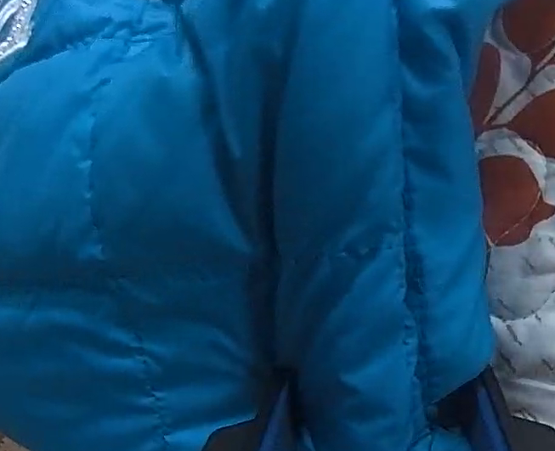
Operator: How far off is point column 102, row 369 from whoever took this picture?
Robot: 12 cm.
Operator: Between point column 102, row 369 and point column 14, row 425, how far is it?
Robot: 5 cm.
Operator: Give me the range from the camera to point column 286, row 301.
Robot: 10 cm.
Operator: Next, the distance between point column 186, row 329 and point column 387, row 382.
Robot: 5 cm.
Operator: Distance from point column 494, row 87 to point column 103, row 16?
Robot: 10 cm.
Operator: How much distance separates the camera from point column 14, row 425?
Robot: 13 cm.
